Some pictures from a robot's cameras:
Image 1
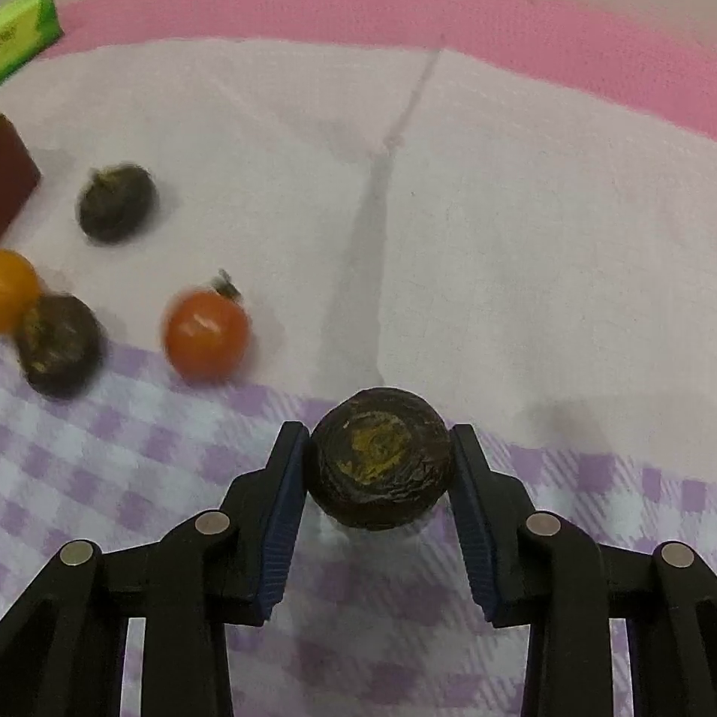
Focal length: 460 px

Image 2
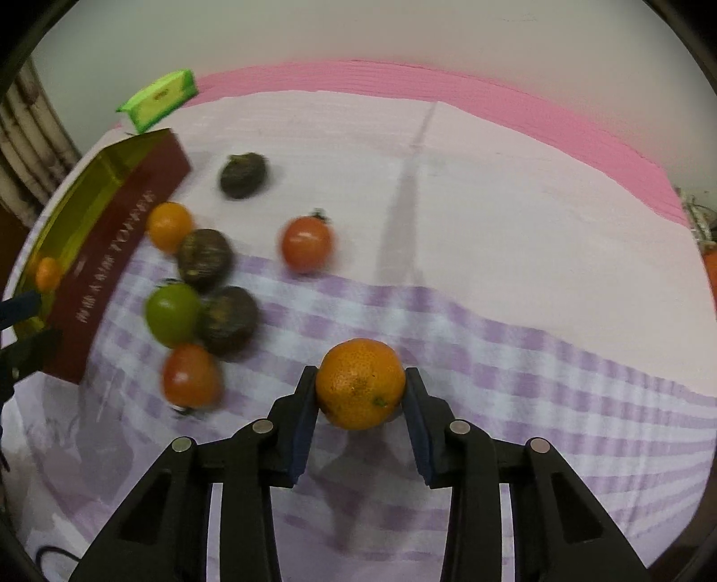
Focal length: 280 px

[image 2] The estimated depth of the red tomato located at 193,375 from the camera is 4 inches.
